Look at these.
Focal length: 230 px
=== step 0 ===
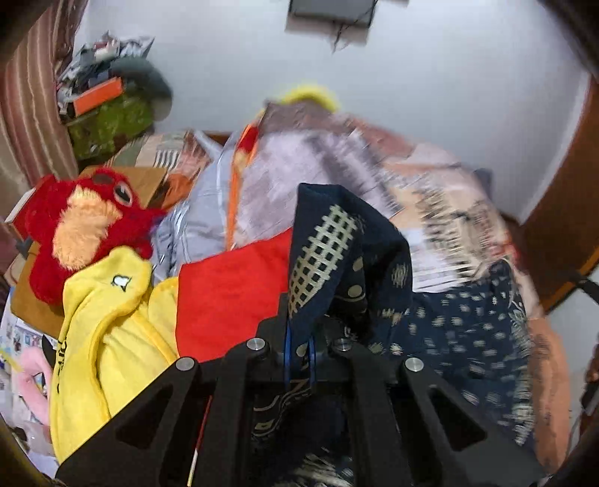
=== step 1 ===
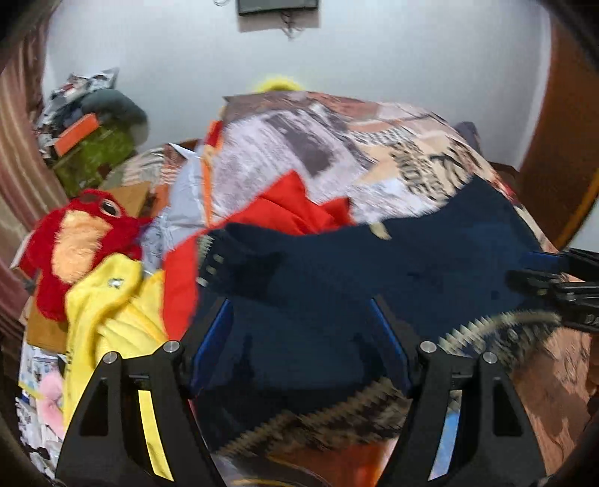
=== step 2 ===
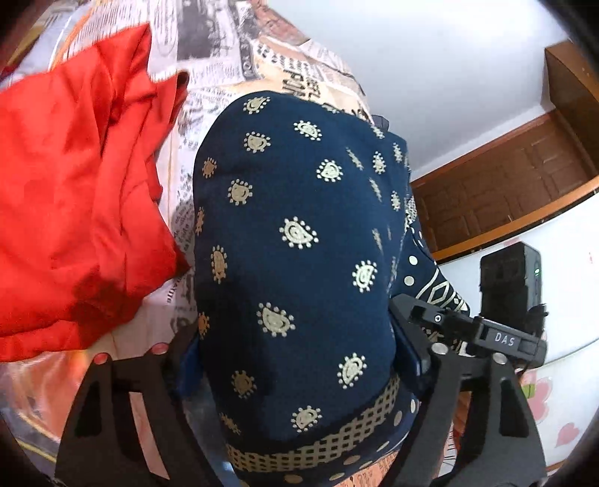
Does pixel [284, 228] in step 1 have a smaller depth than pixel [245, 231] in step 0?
Yep
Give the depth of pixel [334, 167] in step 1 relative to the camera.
Approx. 41.7 cm
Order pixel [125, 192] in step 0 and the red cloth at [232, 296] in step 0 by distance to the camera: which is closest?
The red cloth at [232, 296] in step 0
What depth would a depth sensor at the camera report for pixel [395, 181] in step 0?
Approx. 46.4 cm
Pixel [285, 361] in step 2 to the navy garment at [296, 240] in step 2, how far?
Approx. 3.9 cm
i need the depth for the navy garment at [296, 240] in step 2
Approx. 7.5 cm
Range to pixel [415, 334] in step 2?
Approx. 7.8 cm
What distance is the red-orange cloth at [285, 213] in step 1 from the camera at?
Approx. 25.8 cm
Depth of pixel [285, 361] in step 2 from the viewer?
Approx. 6.4 cm
